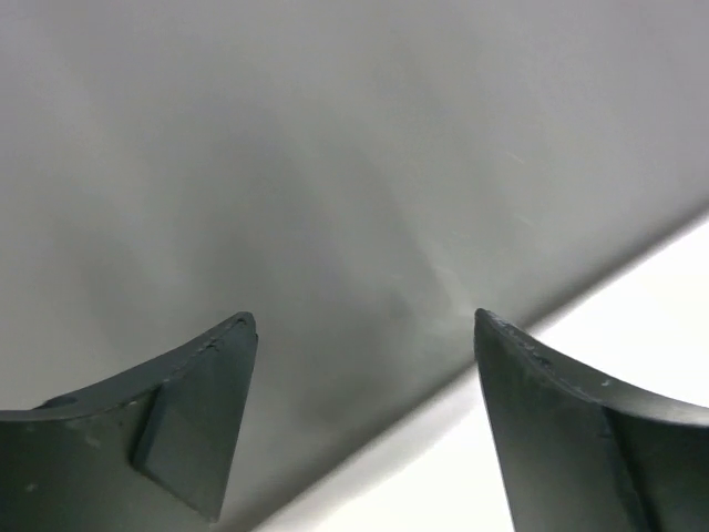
Question: Report the depth value at the spot at x=225, y=427.
A. 7.5cm
B. 11.7cm
Answer: B.

Question: Which is more close to camera, the spot at x=65, y=313 or the spot at x=226, y=379?
A. the spot at x=226, y=379
B. the spot at x=65, y=313
Answer: A.

Question: Tell me which of the spot at x=279, y=147 and the spot at x=690, y=214 sits nearer to the lens.
A. the spot at x=690, y=214
B. the spot at x=279, y=147
Answer: B.

Question: What's the camera depth reading for the spot at x=248, y=473?
A. 15.9cm
B. 4.9cm
C. 8.8cm
Answer: A.

